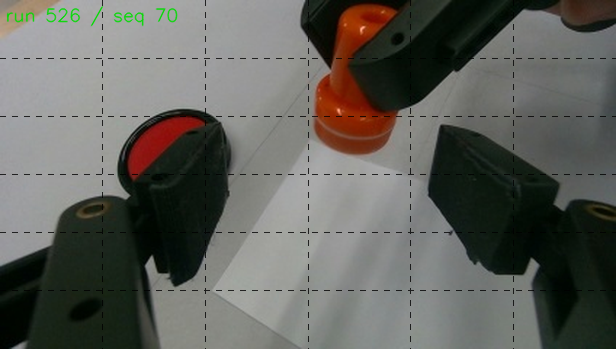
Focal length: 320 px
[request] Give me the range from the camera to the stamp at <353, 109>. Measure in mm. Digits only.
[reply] 92
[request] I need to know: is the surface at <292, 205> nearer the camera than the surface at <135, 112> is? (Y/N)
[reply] Y
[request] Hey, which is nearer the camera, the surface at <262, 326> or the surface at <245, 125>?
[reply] surface at <262, 326>
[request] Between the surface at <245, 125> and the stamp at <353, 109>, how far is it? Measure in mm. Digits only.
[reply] 137
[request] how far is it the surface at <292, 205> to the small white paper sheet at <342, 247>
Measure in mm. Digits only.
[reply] 37
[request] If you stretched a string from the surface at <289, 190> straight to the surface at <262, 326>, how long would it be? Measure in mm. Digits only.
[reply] 74
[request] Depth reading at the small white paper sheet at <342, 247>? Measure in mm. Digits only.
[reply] 166
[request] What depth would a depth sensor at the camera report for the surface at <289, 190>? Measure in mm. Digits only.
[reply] 187
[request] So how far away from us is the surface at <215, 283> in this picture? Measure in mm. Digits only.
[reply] 164
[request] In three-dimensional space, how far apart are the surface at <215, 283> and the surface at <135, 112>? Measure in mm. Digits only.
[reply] 147
